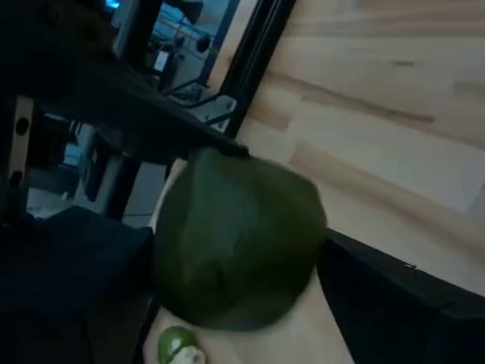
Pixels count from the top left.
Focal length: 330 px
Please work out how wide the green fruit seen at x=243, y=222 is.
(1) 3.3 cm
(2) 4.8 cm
2
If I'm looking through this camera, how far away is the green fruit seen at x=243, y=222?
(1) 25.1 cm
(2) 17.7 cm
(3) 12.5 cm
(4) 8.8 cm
4
